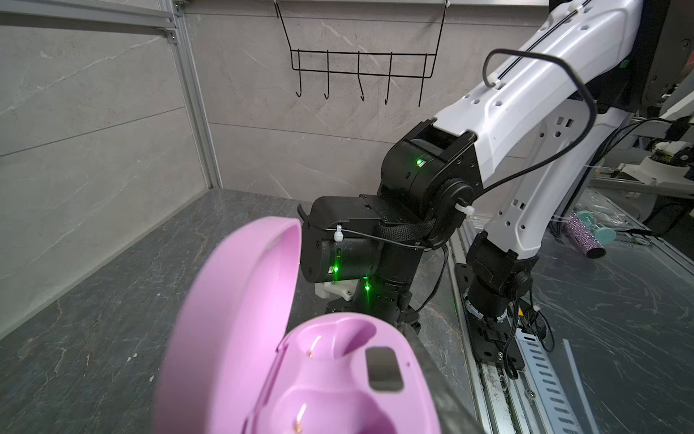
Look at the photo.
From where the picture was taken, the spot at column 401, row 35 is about 53.7 cm away.
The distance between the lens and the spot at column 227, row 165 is 79.9 cm.
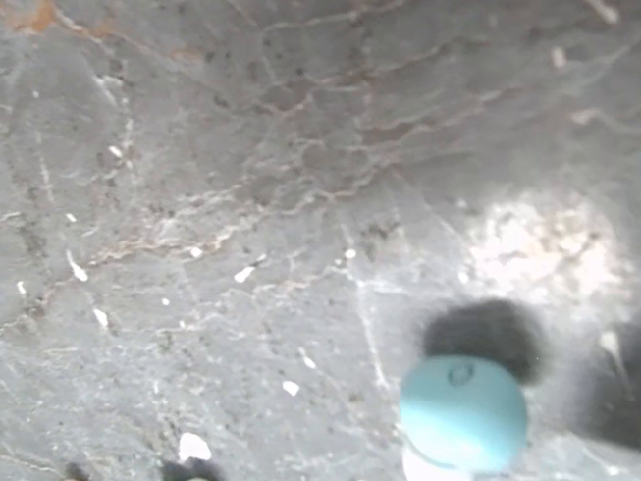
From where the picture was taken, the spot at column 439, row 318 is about 11.4 cm away.
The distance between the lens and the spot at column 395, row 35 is 9.3 cm.
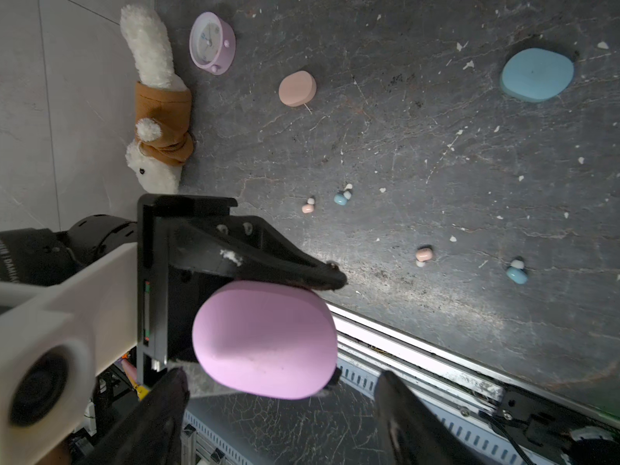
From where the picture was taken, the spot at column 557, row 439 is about 36.7 cm away.
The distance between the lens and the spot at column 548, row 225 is 34.1 cm.
